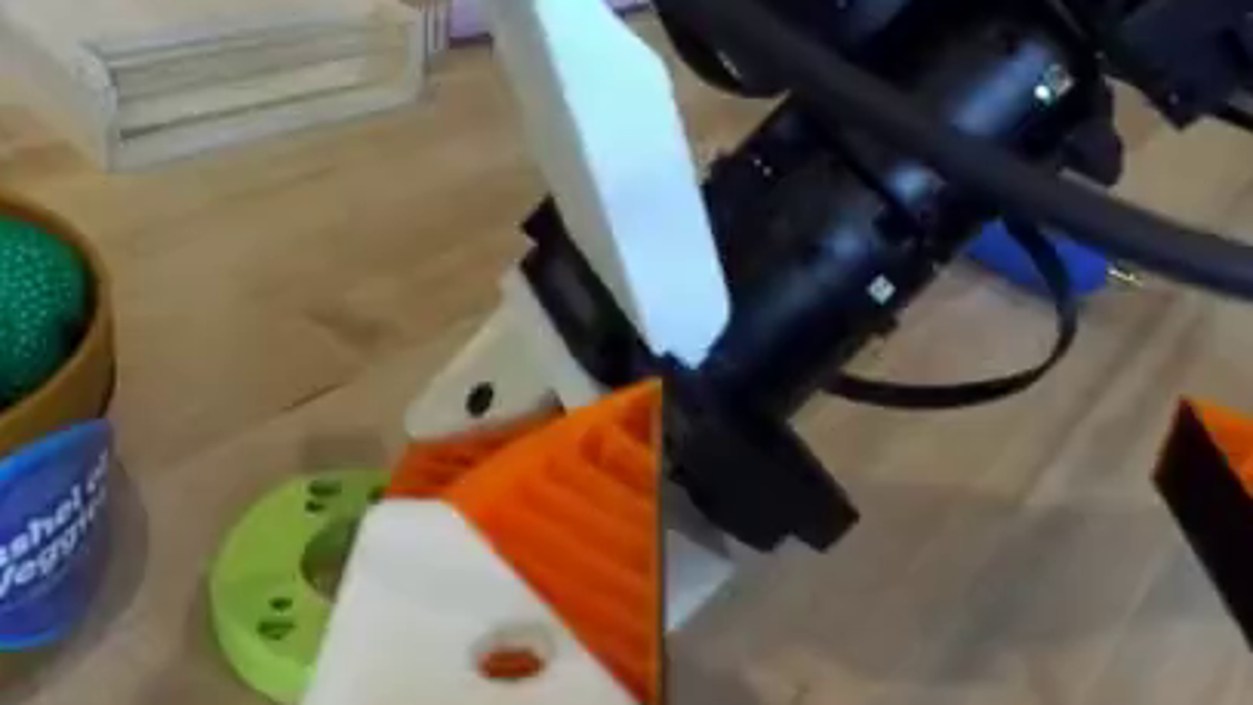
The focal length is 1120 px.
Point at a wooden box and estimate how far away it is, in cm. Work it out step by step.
Position in the image: (180, 60)
Edges: (9, 80), (419, 37)
Size in the image = √((419 - 9)² + (80 - 37)²) = 412 px
Physical size ≈ 20.5 cm
Depth = focal length × physical size / size in the image = 1120 × 20.5 / 412 = 55.7 cm
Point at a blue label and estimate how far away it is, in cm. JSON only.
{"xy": [1, 555], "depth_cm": 26.9}
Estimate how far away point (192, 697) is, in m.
0.315
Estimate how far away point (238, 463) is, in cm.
39.2
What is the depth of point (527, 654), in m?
0.109
